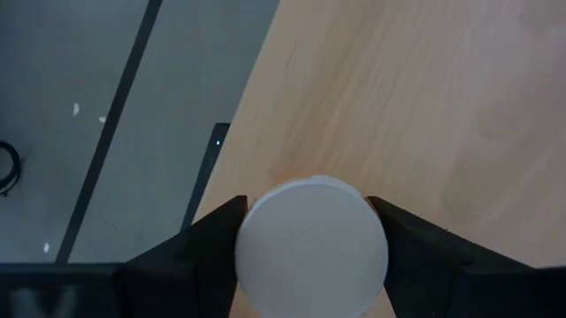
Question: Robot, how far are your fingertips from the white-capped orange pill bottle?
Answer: about 0.028 metres

